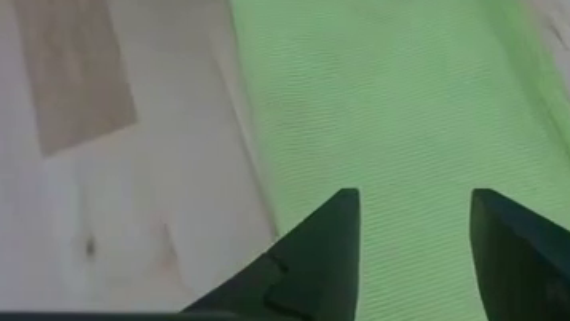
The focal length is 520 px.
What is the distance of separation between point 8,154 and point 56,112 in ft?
0.090

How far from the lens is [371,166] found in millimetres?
233

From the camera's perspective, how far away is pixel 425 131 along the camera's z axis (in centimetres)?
23.4

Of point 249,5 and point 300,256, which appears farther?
point 249,5

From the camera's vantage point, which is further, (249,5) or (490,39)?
(249,5)

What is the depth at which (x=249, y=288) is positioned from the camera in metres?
0.067

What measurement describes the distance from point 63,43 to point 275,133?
4.81 inches

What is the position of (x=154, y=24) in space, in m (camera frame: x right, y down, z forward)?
(-0.066, -0.070, 0.275)

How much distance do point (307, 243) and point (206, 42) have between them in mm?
205

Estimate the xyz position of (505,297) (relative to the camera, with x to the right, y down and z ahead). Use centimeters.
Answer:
(3.7, 2.3, 8.3)

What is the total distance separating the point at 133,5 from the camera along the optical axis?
281 mm

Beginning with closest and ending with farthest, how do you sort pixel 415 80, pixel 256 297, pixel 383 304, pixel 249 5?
pixel 256 297
pixel 383 304
pixel 415 80
pixel 249 5

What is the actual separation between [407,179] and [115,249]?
0.130 m

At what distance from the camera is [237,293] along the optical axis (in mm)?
66

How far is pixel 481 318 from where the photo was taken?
0.205 m

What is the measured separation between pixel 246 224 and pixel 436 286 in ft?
0.279

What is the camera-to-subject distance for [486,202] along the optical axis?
0.309 feet

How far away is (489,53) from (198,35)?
0.481ft

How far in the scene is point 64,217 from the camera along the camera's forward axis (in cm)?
24.7

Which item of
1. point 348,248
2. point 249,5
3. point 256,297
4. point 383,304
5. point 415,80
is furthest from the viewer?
point 249,5

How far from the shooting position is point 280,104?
0.249 m

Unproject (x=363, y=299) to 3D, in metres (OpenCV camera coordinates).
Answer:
(0.033, 0.057, 0.215)
